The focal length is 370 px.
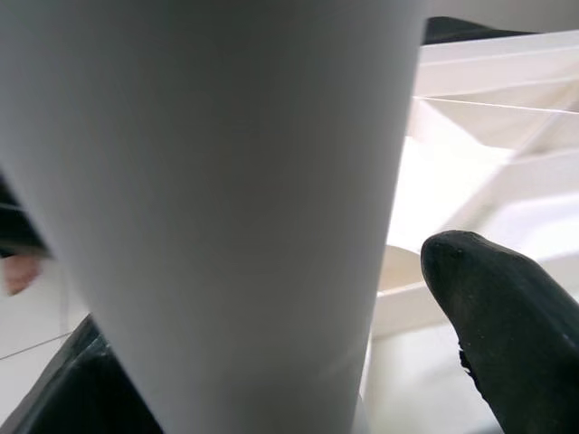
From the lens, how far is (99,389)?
0.061 m

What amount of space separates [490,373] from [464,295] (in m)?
0.016

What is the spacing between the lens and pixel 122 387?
2.51 inches

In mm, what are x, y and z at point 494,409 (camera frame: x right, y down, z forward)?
(42, 40, 75)

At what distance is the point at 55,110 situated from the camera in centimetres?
4.5

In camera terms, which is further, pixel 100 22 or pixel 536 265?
pixel 536 265

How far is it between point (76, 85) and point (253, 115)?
23 millimetres

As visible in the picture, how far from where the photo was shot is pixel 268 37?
0.042 m

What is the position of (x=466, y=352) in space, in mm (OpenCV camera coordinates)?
(38, 30, 77)

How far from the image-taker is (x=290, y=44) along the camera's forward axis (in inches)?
1.74

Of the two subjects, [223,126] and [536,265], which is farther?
[536,265]

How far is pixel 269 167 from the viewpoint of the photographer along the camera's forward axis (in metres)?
0.059

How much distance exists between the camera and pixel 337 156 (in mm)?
56

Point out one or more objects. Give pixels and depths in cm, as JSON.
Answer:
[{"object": "leg", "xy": [218, 208], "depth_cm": 5.8}]

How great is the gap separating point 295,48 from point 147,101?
2.1 centimetres

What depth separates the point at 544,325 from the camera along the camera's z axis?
2.37 inches

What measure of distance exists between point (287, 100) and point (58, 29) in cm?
2.8
